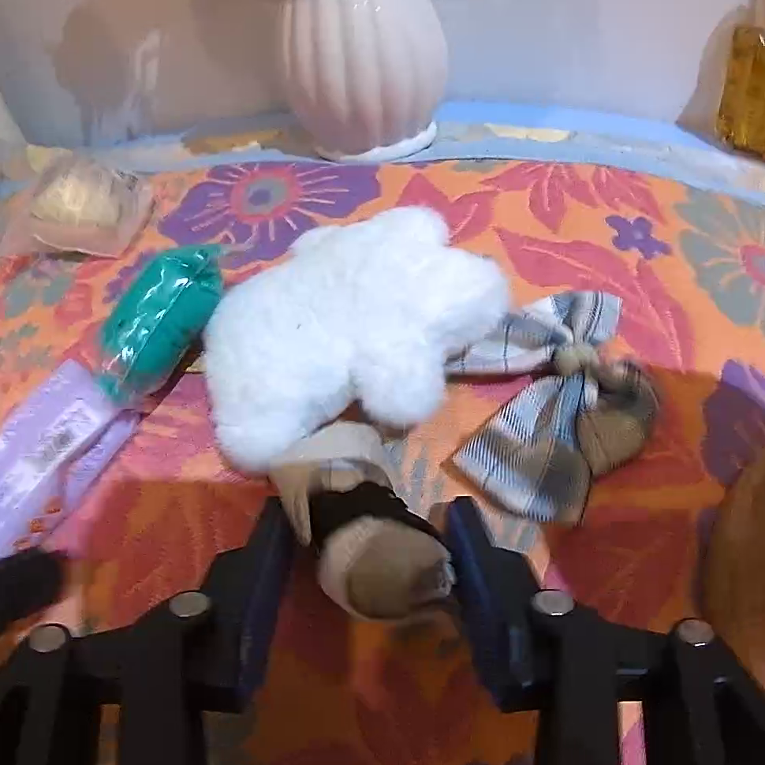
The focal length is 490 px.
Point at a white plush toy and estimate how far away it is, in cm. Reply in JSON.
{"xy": [349, 325], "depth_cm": 12.9}
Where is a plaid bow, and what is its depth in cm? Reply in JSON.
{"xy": [548, 396], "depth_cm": 12.9}
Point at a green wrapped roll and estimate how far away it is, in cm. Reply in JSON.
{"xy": [156, 321], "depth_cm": 14.1}
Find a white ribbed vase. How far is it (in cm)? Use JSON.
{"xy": [363, 57], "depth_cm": 18.9}
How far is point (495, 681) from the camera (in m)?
0.067
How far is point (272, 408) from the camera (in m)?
0.127
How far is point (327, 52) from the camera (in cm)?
18.9
